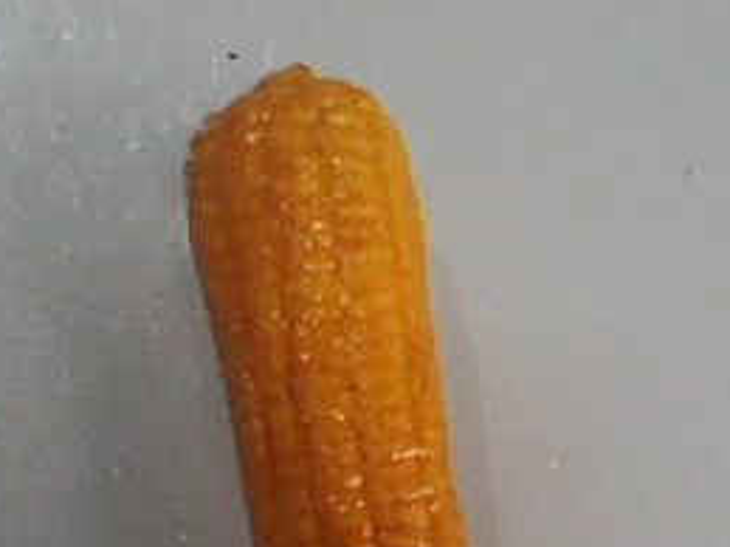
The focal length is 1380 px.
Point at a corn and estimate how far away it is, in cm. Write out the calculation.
Location: (305, 215)
Opposite edges: (240, 453), (441, 413)
Size in the image = sqrt((441 - 240)**2 + (453 - 413)**2) = 205 px
Real size ~ 3.7 cm
Distance = focal length * real size / size in the image = 1380 * 3.7 / 205 = 24.9 cm
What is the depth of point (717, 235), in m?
0.299
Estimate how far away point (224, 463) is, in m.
0.284
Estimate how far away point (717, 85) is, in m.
0.305
